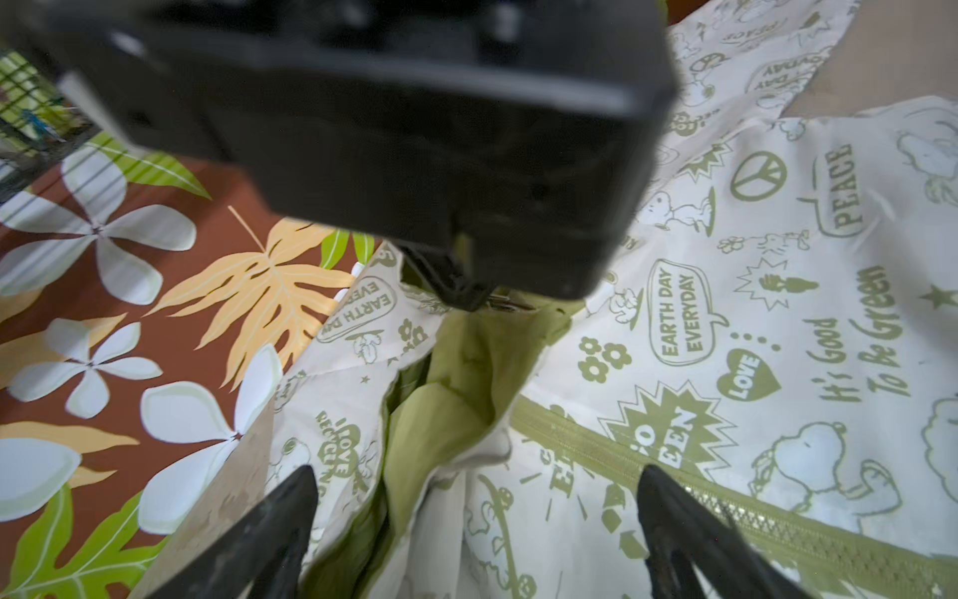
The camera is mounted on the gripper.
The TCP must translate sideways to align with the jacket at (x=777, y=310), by 17.3 cm to the right.
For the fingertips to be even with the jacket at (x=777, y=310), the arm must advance 10.6 cm.
